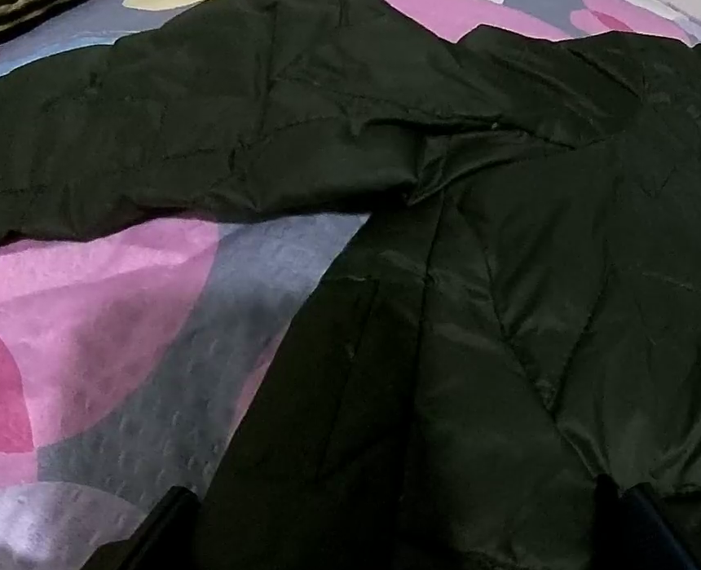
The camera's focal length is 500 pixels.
**Who's farther from the camera here, the large black quilted jacket near [616, 278] or the spot at pixel [93, 485]?
a: the spot at pixel [93, 485] b: the large black quilted jacket near [616, 278]**
b

**So how far away from us is the spot at pixel [157, 296] in this picture?
a: 3 in b: 10 in c: 5 in d: 2 in**
c

**what is distance between the spot at pixel [697, 119] and the large black quilted jacket near [616, 278]
a: 4 in b: 3 in c: 7 in**
c

**Compute the depth of the spot at pixel [134, 16] in camera coordinates.
a: 52 in b: 12 in c: 25 in**
b

**Could you estimate how far the spot at pixel [491, 52] is from the camera?
a: 3 in b: 6 in c: 10 in d: 4 in**
c

**What distance separates the spot at pixel [157, 296] from the spot at pixel [345, 440]?
a: 1 in b: 3 in c: 6 in**
b

**How far away from the viewer does the spot at pixel [634, 372] sit?
a: 7 in b: 4 in**
b

**What's the camera depth reading for the spot at pixel [345, 440]?
a: 2 in b: 4 in c: 8 in d: 17 in**
b

